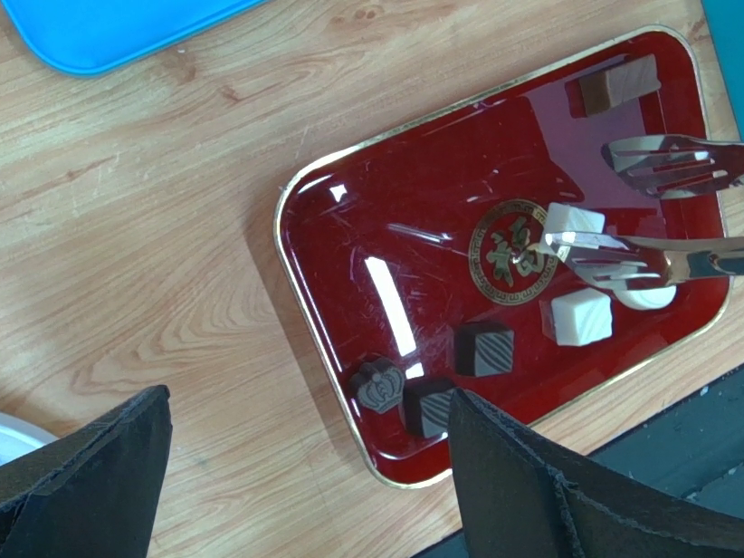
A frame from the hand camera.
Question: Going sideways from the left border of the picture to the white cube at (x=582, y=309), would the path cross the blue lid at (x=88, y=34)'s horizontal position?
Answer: yes

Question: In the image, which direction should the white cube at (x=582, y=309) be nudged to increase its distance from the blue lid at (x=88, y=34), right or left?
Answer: right

